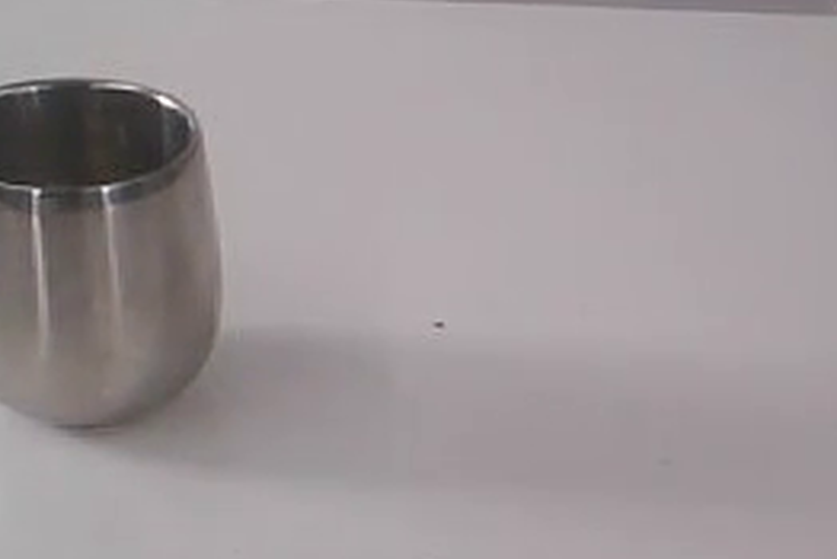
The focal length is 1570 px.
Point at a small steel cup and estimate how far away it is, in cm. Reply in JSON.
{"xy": [52, 292], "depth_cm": 39.8}
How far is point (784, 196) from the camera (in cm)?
56.4
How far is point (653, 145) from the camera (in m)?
0.59
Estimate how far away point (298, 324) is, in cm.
48.5
